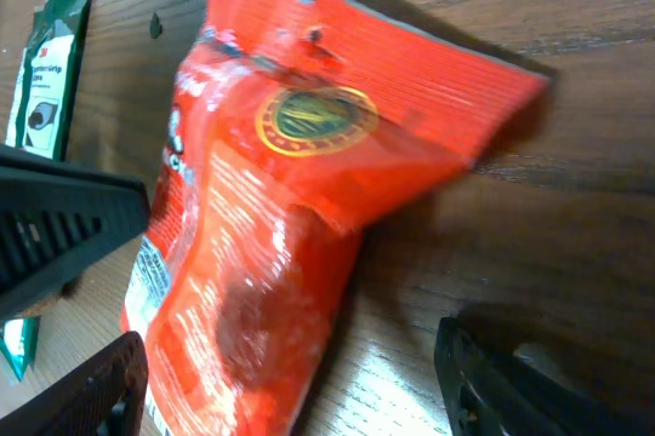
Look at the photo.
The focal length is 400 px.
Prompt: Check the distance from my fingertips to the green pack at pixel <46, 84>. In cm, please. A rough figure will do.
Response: 30 cm

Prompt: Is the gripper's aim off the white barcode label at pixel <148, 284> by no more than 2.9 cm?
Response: no

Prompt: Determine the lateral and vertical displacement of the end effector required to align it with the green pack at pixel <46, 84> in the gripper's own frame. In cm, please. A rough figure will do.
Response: 18 cm left and 4 cm up

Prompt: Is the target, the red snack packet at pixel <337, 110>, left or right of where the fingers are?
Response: right

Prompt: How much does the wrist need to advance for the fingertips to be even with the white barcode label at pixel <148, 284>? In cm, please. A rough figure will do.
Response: 4 cm

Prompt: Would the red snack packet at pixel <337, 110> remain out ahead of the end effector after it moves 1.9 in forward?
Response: no

